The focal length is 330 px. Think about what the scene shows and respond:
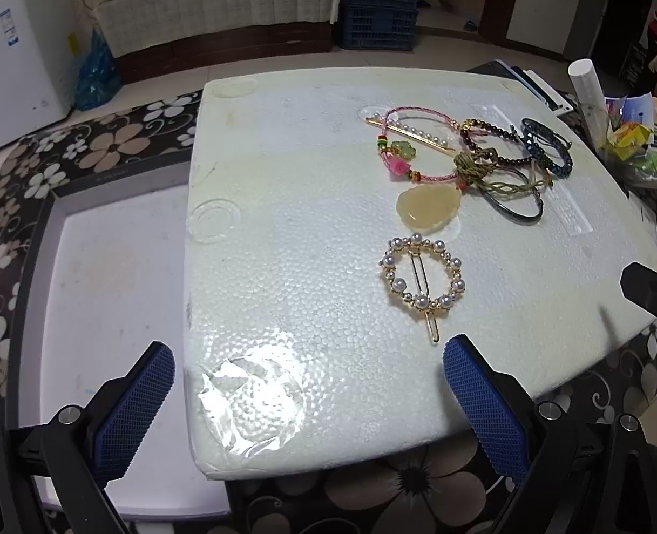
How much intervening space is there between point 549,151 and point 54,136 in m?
0.647

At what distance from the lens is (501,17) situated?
5.784ft

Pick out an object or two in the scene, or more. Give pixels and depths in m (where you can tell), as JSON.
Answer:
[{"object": "white foam board", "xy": [289, 239], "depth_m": 0.157}, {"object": "round pearl hair clip", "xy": [422, 277], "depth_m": 0.149}, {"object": "shallow white tray", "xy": [110, 325], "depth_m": 0.219}, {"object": "yellow stone pendant", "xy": [427, 208], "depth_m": 0.165}, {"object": "pink cord bracelet", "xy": [410, 147]}]

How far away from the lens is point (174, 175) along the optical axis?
0.954ft

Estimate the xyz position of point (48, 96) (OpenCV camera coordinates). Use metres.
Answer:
(-1.320, -0.795, 0.993)

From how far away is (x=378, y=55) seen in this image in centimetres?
150.7

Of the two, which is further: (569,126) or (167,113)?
(569,126)

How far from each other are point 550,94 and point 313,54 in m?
1.386

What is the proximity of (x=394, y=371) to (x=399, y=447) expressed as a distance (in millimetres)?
31

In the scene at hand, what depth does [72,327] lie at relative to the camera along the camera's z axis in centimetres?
21.3

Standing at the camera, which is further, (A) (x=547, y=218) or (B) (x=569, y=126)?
(B) (x=569, y=126)

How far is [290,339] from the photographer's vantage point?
0.131 metres

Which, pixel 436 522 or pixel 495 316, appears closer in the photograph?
pixel 495 316

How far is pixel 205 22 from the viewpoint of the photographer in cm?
117.2

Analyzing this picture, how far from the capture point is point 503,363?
0.129 meters

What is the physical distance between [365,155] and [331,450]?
16.0 cm

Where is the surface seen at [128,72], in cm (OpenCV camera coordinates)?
(-101.1, -98.8, 125.5)

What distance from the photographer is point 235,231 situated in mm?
158
